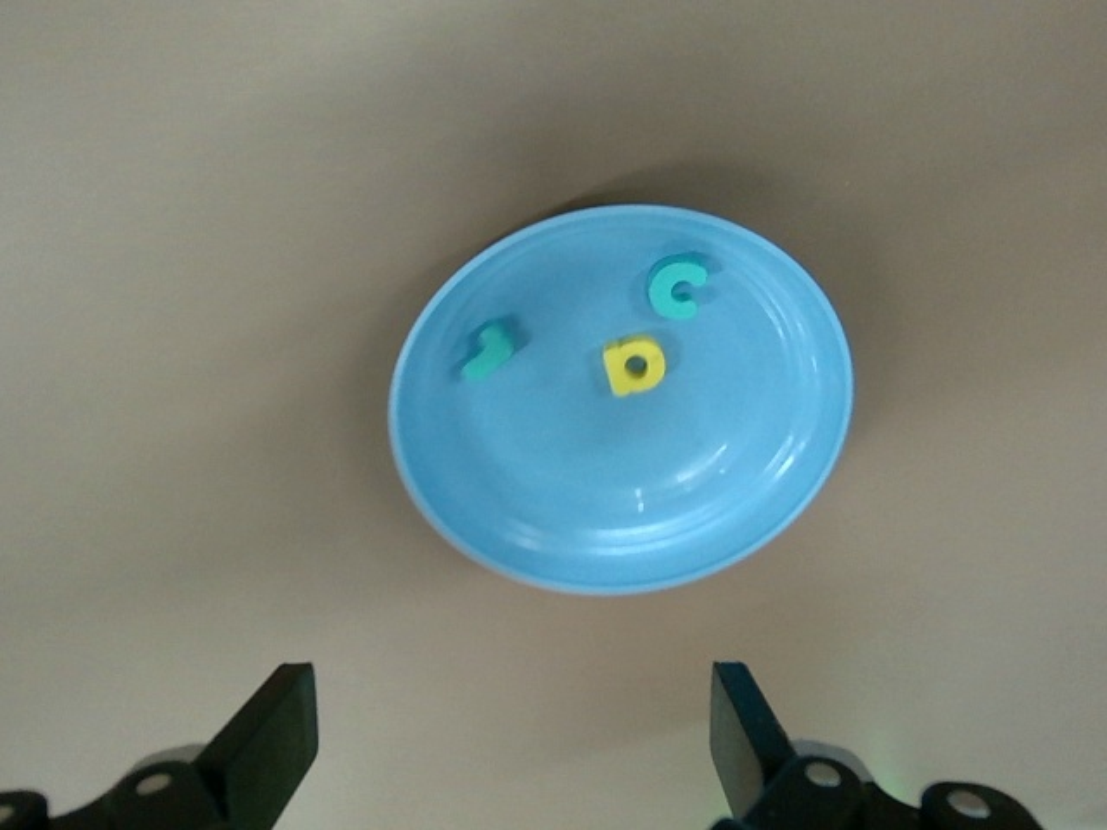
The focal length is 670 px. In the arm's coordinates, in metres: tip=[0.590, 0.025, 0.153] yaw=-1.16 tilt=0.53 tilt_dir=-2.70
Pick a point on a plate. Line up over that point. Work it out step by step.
Plate: pixel (606, 502)
Going straight down, the gripper lands at: (525, 366)
Gap right in the picture ≈ 0.035 m
Gap up in the picture ≈ -0.076 m
Picture right, in the arm's axes = (cos(yaw), sin(yaw)) = (cos(-1.16), sin(-1.16)) = (0.399, -0.917)
Picture up, in the arm's axes = (-sin(yaw), cos(yaw)) = (0.917, 0.399)
Move = gap right · picture right + gap up · picture up = 0.035 · (0.399, -0.917) + (-0.076) · (0.917, 0.399) = (-0.056, -0.062) m
Goal = tip + move = (0.590, 0.025) + (-0.056, -0.062) = (0.534, -0.037) m
Length of the move = √((-0.056)² + (-0.062)²) = 0.084 m
Lined up before moving (within 0.02 m)? 0.084 ≥ 0.02, so no
